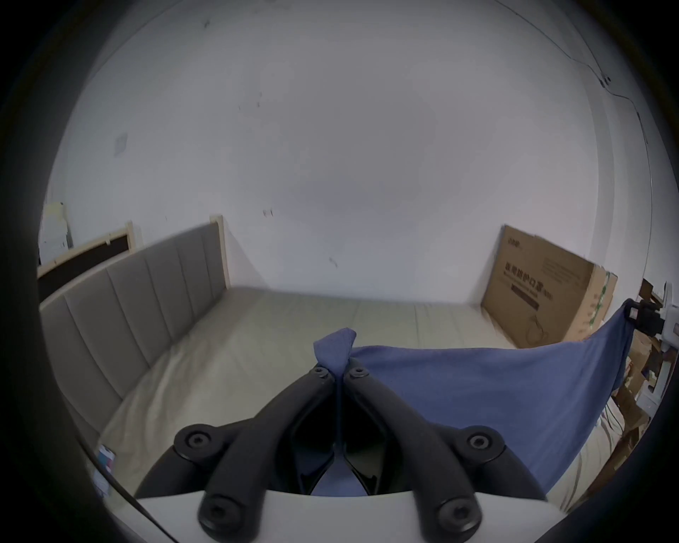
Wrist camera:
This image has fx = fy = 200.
**please estimate depth for the surface at (x=324, y=243)
Tell me briefly.**
96.1 centimeters, roughly.

**The surface at (x=285, y=199) is how far from the camera? Tell me briefly.**
88.3 centimeters from the camera.

**What's the z-distance of the surface at (x=190, y=198) from the camera? Tell me briefly.**
87.2 centimeters from the camera.

**If I'm looking through this camera, how far away is the surface at (x=377, y=231)? Tell me briefly.**
Depth: 92.9 centimeters.

**Check whether the surface at (x=454, y=277) lies at a greater depth than the surface at (x=288, y=110). (yes/no)**
Yes

**need distance the surface at (x=454, y=277) to the surface at (x=324, y=243)
Tell me briefly.**
roughly 73.4 centimeters

**Measure the surface at (x=272, y=219) to the surface at (x=190, y=198), straight line. Answer in a sentence.**
My estimate is 54.0 centimeters.

